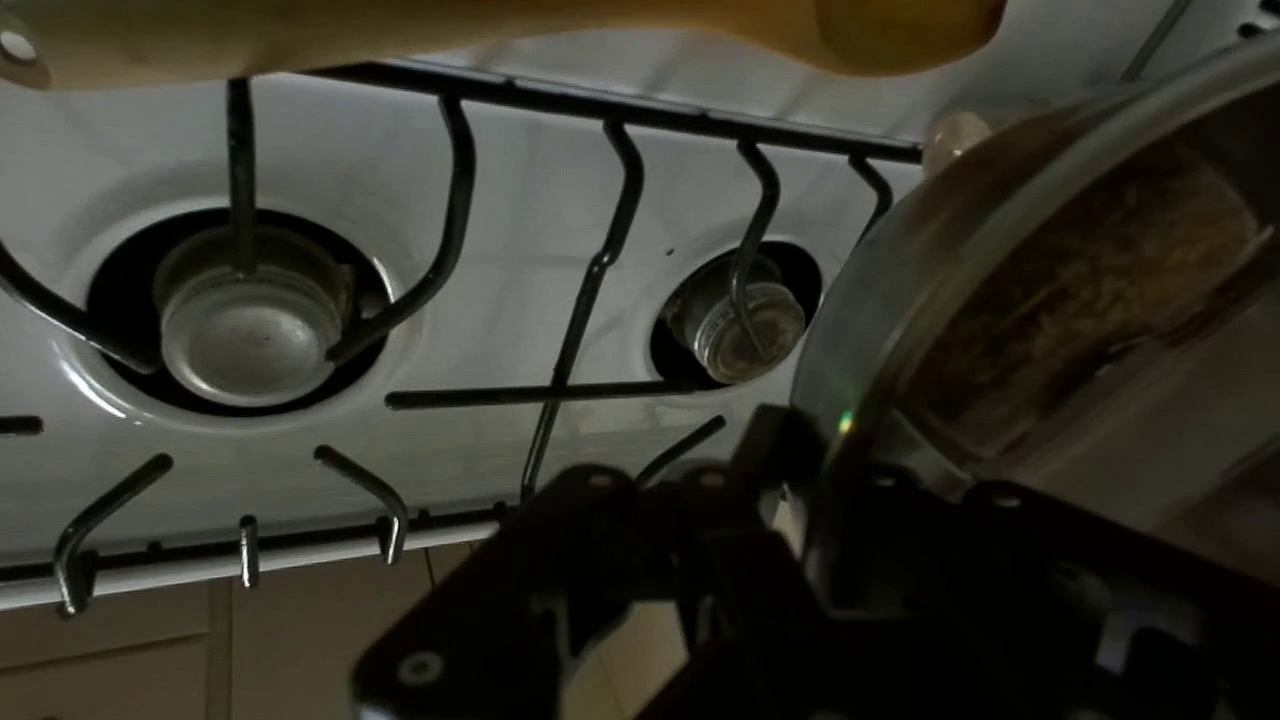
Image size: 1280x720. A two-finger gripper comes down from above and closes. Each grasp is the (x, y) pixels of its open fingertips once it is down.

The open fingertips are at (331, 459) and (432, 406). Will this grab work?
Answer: No

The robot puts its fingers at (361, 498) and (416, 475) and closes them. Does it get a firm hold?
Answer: Yes

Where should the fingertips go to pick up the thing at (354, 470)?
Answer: [[349, 503], [429, 460]]

